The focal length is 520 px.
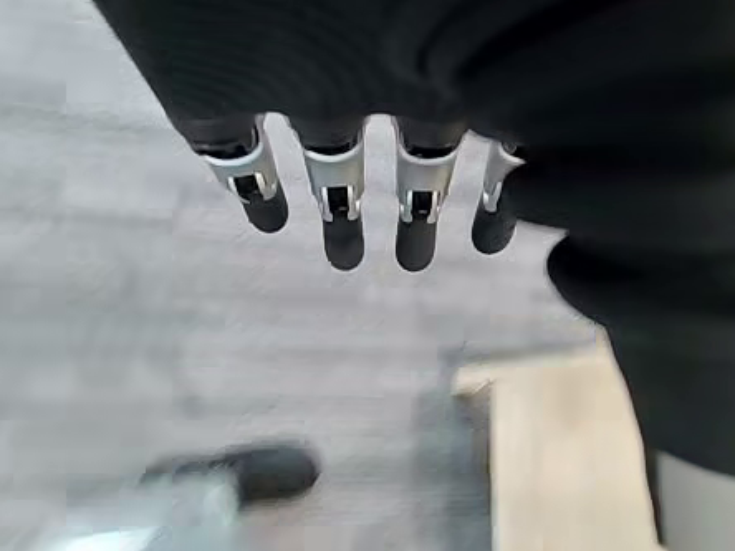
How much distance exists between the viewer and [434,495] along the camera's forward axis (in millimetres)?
577

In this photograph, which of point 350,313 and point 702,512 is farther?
point 350,313

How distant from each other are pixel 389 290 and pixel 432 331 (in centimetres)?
7.2

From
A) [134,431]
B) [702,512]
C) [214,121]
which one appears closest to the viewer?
[702,512]

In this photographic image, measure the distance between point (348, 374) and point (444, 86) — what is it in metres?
0.535

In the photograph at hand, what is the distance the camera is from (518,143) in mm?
62

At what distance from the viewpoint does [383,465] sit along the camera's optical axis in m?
0.571

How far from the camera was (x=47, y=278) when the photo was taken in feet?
1.808

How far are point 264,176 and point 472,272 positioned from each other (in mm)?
505

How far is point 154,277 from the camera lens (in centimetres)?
56.8

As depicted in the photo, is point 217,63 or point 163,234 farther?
point 163,234

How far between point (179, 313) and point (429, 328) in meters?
0.280

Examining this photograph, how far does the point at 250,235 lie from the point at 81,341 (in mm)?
202

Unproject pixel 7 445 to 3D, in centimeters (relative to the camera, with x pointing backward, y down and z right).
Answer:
(-51.1, 16.6, -34.7)

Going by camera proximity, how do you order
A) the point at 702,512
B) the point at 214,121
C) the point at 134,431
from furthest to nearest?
the point at 134,431, the point at 214,121, the point at 702,512

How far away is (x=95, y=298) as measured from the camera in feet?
1.819

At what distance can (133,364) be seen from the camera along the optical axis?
54.6cm

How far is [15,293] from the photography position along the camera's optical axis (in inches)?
21.39

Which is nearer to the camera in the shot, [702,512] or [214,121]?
[702,512]

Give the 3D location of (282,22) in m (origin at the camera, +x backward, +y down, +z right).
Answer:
(-0.069, -0.032, -0.011)

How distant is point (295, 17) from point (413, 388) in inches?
21.90

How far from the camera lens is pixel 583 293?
0.062 m

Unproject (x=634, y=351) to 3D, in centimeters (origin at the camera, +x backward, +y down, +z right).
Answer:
(-6.0, 0.9, 3.2)
